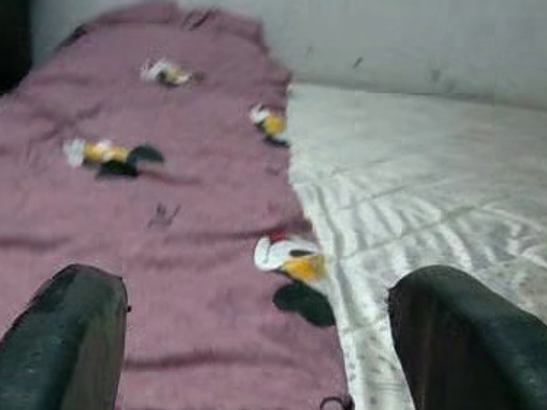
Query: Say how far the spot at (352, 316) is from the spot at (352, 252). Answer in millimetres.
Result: Going straight from the spot at (352, 316) to the spot at (352, 252) covers 127 millimetres.
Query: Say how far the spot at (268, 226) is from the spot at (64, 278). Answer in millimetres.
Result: Going straight from the spot at (268, 226) to the spot at (64, 278) covers 511 millimetres.
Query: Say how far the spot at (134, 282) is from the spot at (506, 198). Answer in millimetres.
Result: Going straight from the spot at (134, 282) to the spot at (506, 198) covers 576 millimetres.
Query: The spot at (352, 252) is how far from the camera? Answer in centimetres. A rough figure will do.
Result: From the viewpoint of this photo, the spot at (352, 252) is 63 centimetres away.
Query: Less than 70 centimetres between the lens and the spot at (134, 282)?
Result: yes
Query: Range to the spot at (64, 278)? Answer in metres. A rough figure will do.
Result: In this image, the depth of the spot at (64, 278) is roughly 0.09 metres.
